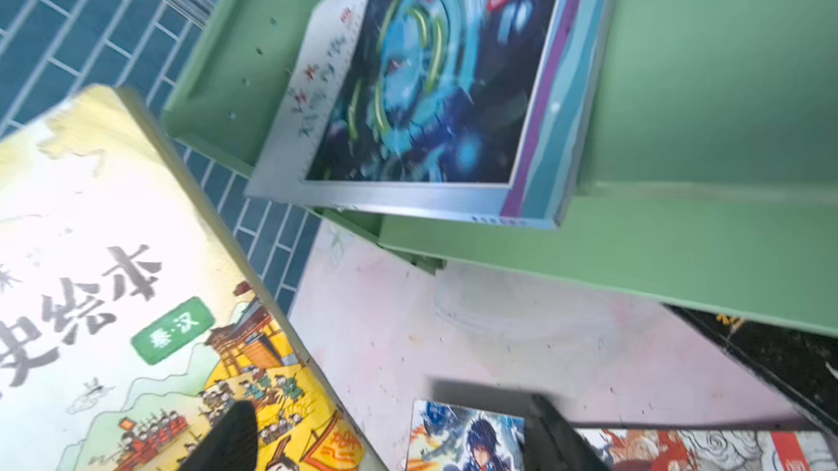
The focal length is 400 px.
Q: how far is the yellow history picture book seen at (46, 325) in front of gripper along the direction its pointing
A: About 0.044 m
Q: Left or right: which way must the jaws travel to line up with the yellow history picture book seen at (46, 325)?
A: Left
